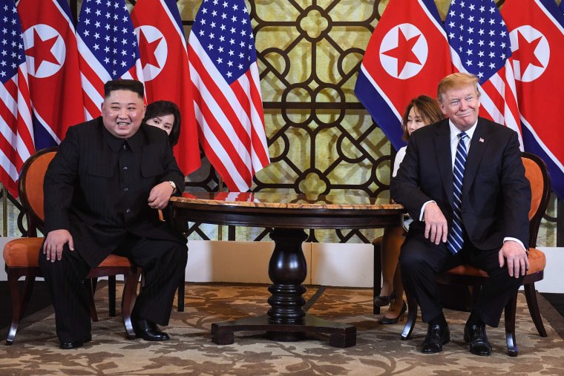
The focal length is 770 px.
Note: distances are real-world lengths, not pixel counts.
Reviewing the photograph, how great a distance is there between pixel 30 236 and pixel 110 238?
1.82ft

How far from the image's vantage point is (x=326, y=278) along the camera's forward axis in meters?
5.54

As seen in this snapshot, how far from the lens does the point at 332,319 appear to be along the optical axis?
4.25 meters

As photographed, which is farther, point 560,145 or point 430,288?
point 560,145

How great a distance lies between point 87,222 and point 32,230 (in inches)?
19.8

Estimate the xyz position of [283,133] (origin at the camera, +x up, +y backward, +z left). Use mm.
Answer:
(392, -5613, -13)

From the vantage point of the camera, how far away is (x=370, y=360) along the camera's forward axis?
328 cm

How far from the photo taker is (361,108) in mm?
5539

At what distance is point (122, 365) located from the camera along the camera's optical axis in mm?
3102

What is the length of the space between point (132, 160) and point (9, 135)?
2087 mm

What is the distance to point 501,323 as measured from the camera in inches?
163

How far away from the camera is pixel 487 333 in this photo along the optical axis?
3883 mm

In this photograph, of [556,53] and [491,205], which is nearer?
[491,205]

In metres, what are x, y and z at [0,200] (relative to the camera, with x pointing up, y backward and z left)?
(-0.09, -5.82, 2.12)

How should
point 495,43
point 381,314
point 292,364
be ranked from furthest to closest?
point 495,43 → point 381,314 → point 292,364

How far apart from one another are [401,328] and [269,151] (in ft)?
6.71

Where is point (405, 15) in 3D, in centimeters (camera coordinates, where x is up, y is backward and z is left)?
(116, -524, -84)

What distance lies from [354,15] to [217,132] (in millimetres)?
1312

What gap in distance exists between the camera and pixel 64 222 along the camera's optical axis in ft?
11.3

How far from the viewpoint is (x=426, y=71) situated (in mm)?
5195

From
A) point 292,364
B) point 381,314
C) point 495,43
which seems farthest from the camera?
point 495,43

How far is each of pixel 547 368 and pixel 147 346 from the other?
1.72 metres

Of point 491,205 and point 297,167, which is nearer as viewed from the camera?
point 491,205
